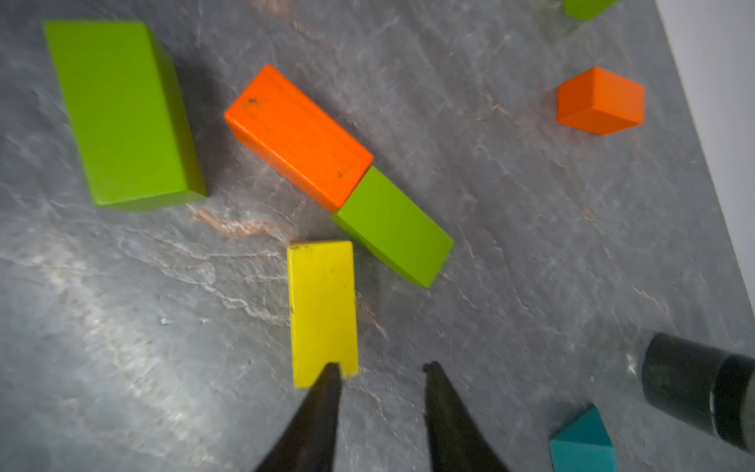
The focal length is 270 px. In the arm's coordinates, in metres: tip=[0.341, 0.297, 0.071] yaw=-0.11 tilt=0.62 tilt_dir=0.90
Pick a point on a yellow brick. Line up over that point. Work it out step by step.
Yellow brick: at (323, 311)
Spot straight below the gripper: (355, 348)
Offset right in the image ≈ -0.016 m
Offset up in the image ≈ 0.017 m
Image right, in the arm's axes = (cos(yaw), sin(yaw)) = (cos(-0.11), sin(-0.11)) = (0.994, -0.110)
Image up, in the arm's axes = (-sin(yaw), cos(yaw)) = (0.110, 0.994)
Move = offset right · image right + offset up · image up = -0.016 · (0.994, -0.110) + 0.017 · (0.110, 0.994) = (-0.014, 0.019) m
Goal = tip + move = (0.341, 0.297) + (-0.014, 0.019) = (0.327, 0.316) m
Length of the move = √((-0.014)² + 0.019²) = 0.024 m
Lined up before the move (within 0.02 m)? 0.024 ≥ 0.02, so no
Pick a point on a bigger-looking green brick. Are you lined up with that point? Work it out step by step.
Bigger-looking green brick: at (122, 110)
Spot straight below the gripper: (355, 348)
Offset right in the image ≈ -0.089 m
Offset up in the image ≈ 0.090 m
Image right, in the arm's axes = (cos(yaw), sin(yaw)) = (cos(-0.11), sin(-0.11)) = (0.994, -0.110)
Image up, in the arm's axes = (-sin(yaw), cos(yaw)) = (0.110, 0.994)
Move = offset right · image right + offset up · image up = -0.089 · (0.994, -0.110) + 0.090 · (0.110, 0.994) = (-0.079, 0.099) m
Goal = tip + move = (0.341, 0.297) + (-0.079, 0.099) = (0.262, 0.396) m
Length of the move = √((-0.079)² + 0.099²) = 0.127 m
Lined up (within 0.02 m)? 0.127 ≥ 0.02, so no
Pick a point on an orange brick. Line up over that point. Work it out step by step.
Orange brick: at (298, 135)
Spot straight below the gripper: (355, 348)
Offset right in the image ≈ -0.028 m
Offset up in the image ≈ 0.090 m
Image right, in the arm's axes = (cos(yaw), sin(yaw)) = (cos(-0.11), sin(-0.11)) = (0.994, -0.110)
Image up, in the arm's axes = (-sin(yaw), cos(yaw)) = (0.110, 0.994)
Move = offset right · image right + offset up · image up = -0.028 · (0.994, -0.110) + 0.090 · (0.110, 0.994) = (-0.018, 0.093) m
Goal = tip + move = (0.341, 0.297) + (-0.018, 0.093) = (0.323, 0.390) m
Length of the move = √((-0.018)² + 0.093²) = 0.095 m
Lined up before the move (within 0.02 m)? 0.095 ≥ 0.02, so no
